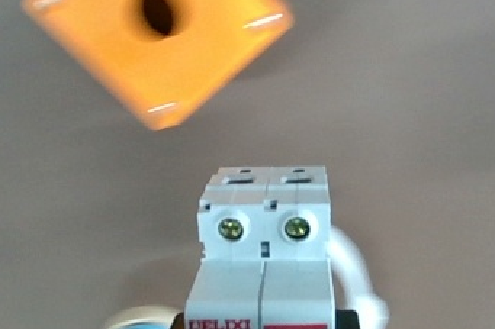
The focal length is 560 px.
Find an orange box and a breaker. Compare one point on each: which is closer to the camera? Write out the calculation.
Orange box: at (156, 2), depth ≈ 23.2 cm
Breaker: at (262, 296), depth ≈ 13.7 cm
Depths: 13.7 < 23.2
Answer: breaker
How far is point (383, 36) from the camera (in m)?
0.30
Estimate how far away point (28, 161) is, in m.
0.32
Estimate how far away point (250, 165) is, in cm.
32.7
